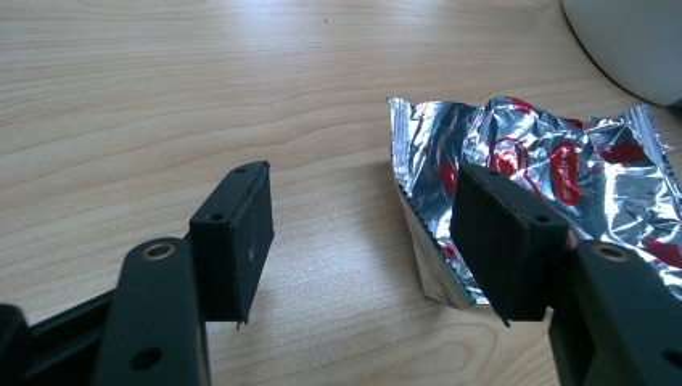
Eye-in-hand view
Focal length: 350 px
What's the z-distance of the foil wrapper @ (546,169) from the camera in mm? Leave out the unit.
Answer: 173
Quick one: depth of point (547,123) in mm? Leave out the unit.
Answer: 172
Okay, point (74,60) versus point (520,285): which one's closer to the camera?
Answer: point (520,285)
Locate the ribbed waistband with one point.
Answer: Not in frame
